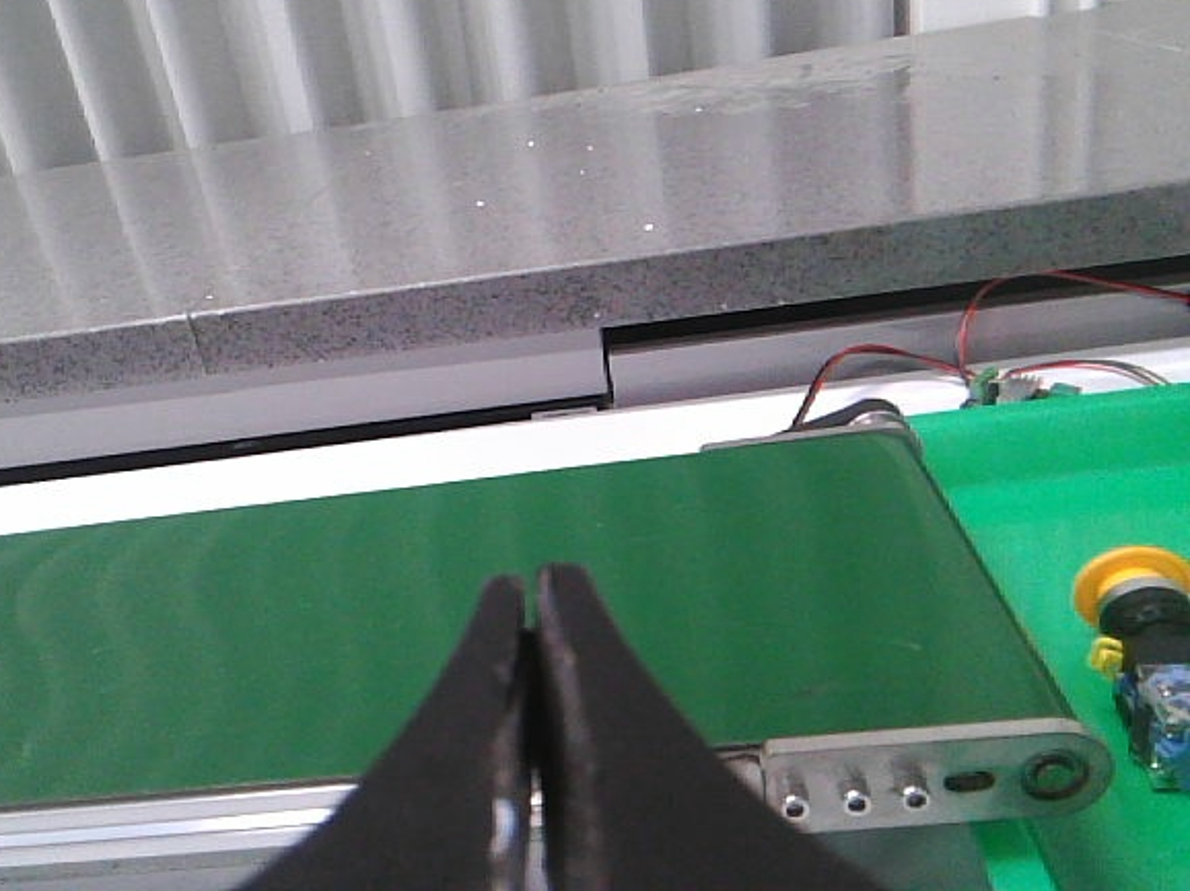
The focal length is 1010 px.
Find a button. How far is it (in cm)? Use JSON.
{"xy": [1145, 626], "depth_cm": 33.2}
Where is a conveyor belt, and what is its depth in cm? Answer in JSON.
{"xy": [390, 622], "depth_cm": 32.7}
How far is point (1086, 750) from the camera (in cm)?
24.4
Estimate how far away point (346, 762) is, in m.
0.275
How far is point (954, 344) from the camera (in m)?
0.565
